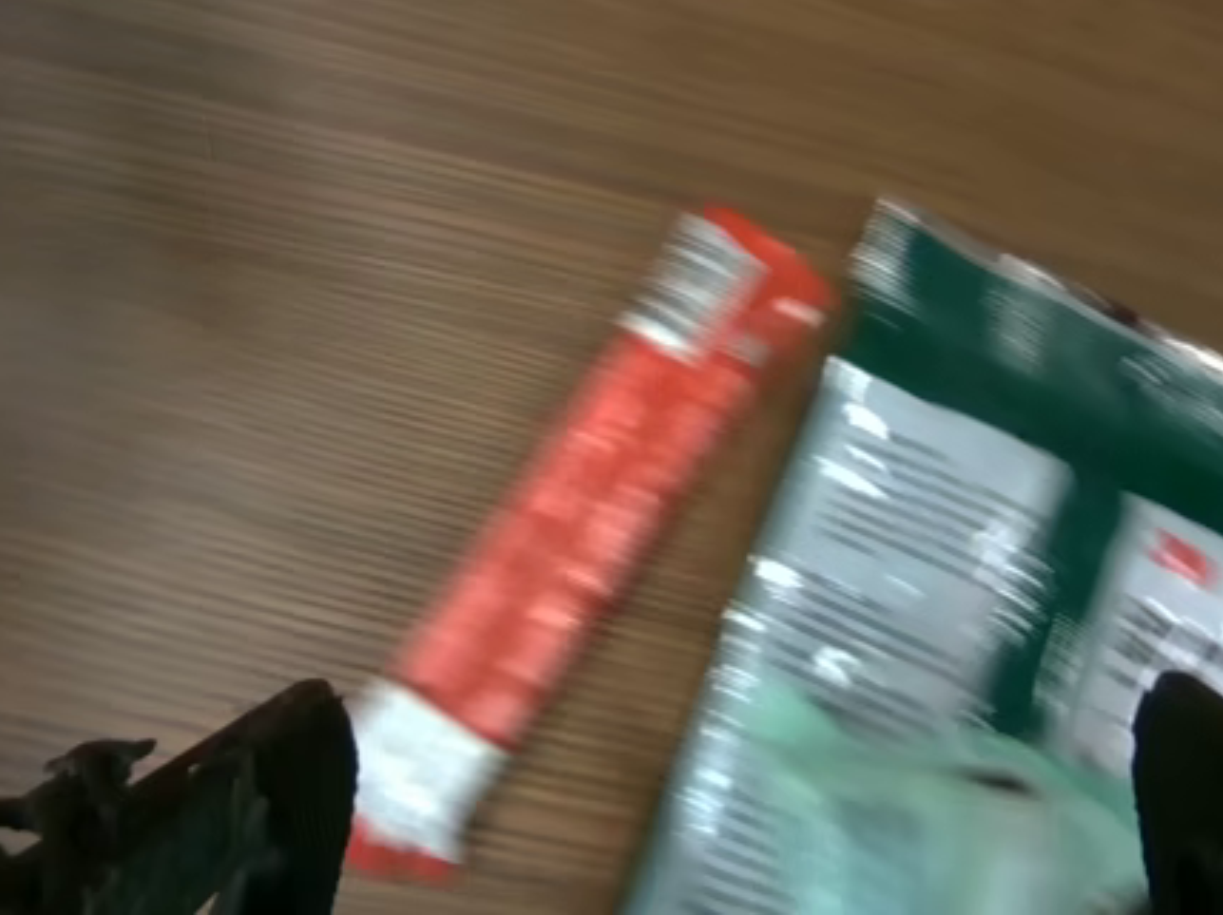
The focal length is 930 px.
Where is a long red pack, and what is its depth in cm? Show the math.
Location: (728, 312)
Edges: (350, 865), (772, 238)
Span in the image = sqrt((772 - 350)^2 + (865 - 238)^2) = 756 px
True span ≈ 15.9 cm
Distance = focal length * true span / span in the image = 930 * 15.9 / 756 = 19.6 cm
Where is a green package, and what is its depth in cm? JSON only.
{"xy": [1070, 511], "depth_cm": 21.6}
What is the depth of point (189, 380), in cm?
19.1
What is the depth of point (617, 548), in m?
0.197
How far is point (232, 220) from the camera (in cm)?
20.0
